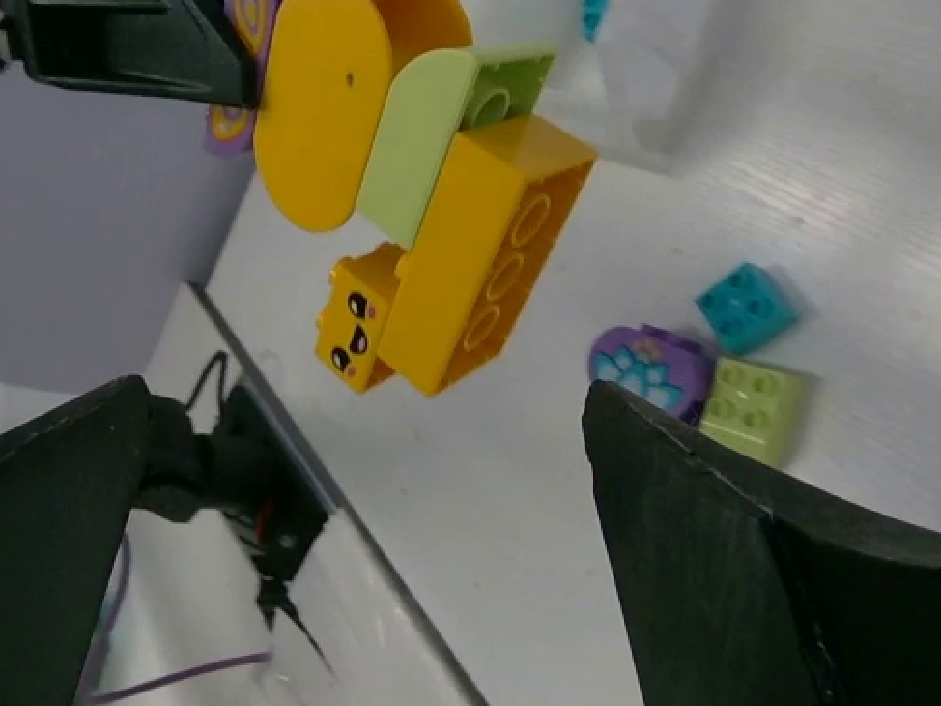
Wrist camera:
> Want the small teal brick at (748, 310) farther from the image centre? Push it from which side, right or left?
Left
> To centre the small teal brick at (748, 310) by extending the frame, which side should I extend, left or right?
Right
